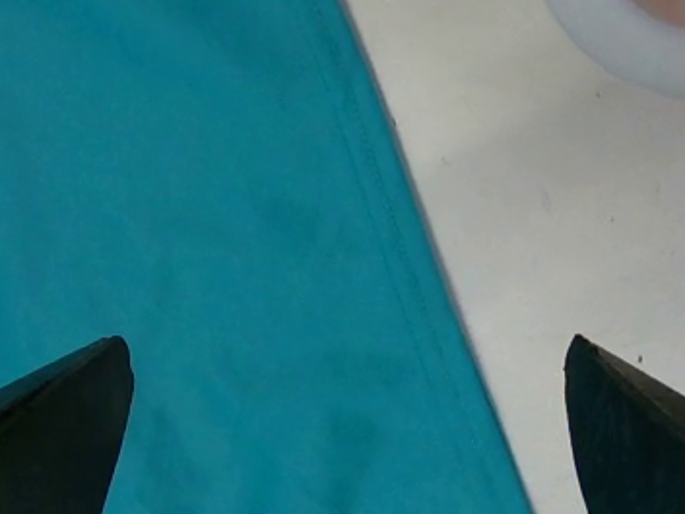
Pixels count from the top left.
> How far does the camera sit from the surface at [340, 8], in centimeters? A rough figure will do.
That's 26 centimeters.
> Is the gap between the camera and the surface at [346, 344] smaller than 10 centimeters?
no
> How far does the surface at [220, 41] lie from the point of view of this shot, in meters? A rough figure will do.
Maybe 0.27 meters.
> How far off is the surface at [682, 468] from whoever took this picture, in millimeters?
90 millimeters, roughly.
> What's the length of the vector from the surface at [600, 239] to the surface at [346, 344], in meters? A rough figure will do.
That's roughly 0.10 meters.
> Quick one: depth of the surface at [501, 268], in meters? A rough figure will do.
0.27 meters, roughly.
